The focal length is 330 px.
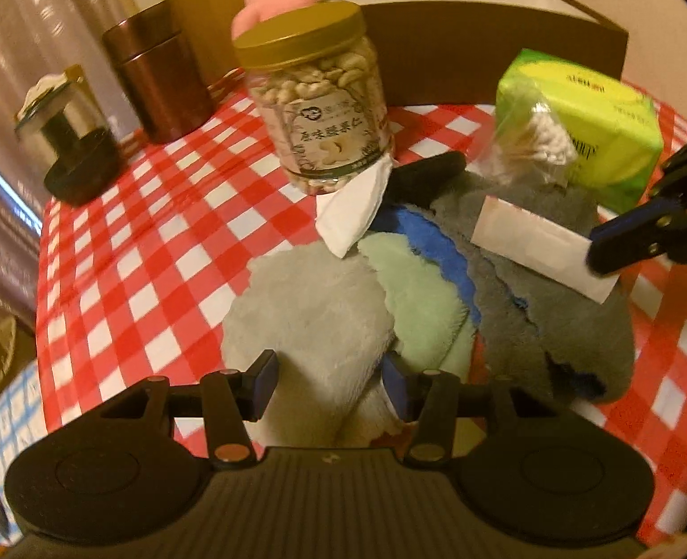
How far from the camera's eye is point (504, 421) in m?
0.068

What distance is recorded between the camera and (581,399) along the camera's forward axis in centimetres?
14.3

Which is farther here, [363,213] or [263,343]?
[363,213]

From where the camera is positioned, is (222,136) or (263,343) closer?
(263,343)

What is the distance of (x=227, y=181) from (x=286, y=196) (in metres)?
0.075

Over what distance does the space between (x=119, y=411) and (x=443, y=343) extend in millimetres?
139

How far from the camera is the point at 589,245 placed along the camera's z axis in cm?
13.0

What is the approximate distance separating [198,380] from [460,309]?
0.534 feet

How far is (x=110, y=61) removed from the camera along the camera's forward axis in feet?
0.915

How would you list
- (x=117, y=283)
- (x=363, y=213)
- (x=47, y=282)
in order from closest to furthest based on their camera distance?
(x=363, y=213), (x=117, y=283), (x=47, y=282)

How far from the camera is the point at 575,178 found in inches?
7.97

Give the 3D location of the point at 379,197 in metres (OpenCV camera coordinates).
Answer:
(0.021, -0.047, 0.186)

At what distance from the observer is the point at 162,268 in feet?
0.830

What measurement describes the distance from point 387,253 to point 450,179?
0.270ft

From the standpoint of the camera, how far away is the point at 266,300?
7.04 inches

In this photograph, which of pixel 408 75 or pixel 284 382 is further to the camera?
pixel 408 75

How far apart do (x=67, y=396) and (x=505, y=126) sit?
413 mm

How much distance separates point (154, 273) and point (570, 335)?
0.296 m

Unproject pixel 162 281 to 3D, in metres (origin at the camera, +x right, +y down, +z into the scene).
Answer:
(-0.148, 0.002, 0.245)

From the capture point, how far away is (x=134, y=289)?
24.5 cm

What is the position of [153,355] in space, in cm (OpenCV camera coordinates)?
(-13.6, 5.5, 20.7)

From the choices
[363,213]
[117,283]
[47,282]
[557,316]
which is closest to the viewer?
[557,316]

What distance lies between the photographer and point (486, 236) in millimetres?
165
